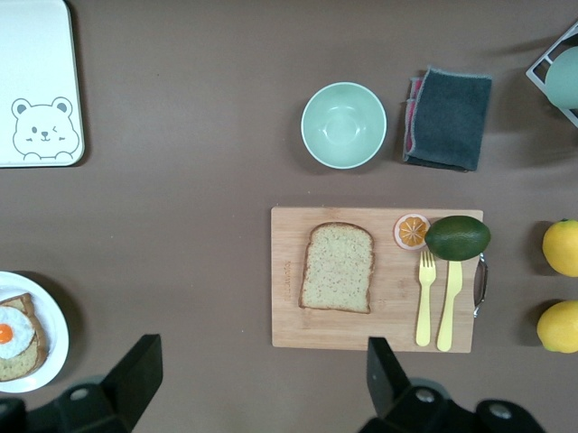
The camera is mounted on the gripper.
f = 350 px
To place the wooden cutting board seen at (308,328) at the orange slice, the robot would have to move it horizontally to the right in the image.
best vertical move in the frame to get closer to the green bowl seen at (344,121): up
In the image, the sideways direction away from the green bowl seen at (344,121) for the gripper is left.
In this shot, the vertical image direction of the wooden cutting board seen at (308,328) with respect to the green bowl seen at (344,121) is down.
